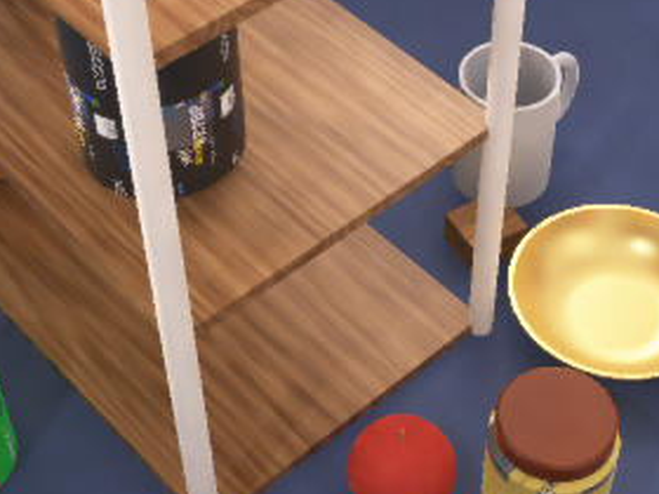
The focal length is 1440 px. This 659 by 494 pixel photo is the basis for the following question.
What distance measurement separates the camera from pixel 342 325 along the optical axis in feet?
3.054

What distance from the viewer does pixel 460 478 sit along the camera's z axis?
86.6 centimetres

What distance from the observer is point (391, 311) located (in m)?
0.937

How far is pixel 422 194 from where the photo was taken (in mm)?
1016

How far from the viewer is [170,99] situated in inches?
27.67

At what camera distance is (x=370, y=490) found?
0.815 meters

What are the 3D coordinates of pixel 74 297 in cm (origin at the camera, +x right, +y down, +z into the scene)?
(-16.6, 3.3, 95.1)

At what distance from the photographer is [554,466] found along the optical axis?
737mm

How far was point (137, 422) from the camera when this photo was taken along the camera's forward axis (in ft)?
2.911

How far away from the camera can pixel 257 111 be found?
2.638 ft
